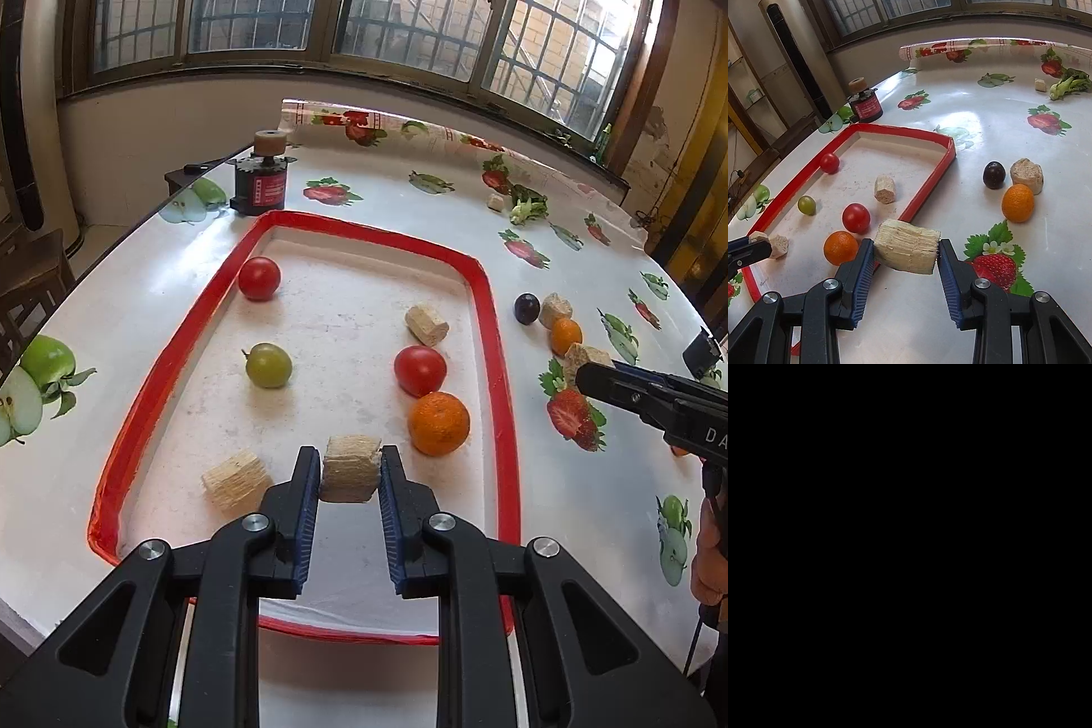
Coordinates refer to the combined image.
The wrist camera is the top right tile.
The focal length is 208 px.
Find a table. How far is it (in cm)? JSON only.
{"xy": [1001, 134], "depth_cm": 26.9}
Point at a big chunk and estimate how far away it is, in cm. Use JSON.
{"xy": [906, 250], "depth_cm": 11.2}
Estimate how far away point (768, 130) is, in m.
1.710
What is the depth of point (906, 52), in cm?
47.8
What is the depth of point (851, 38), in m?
1.569
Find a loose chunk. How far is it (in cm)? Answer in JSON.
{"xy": [779, 246], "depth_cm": 23.0}
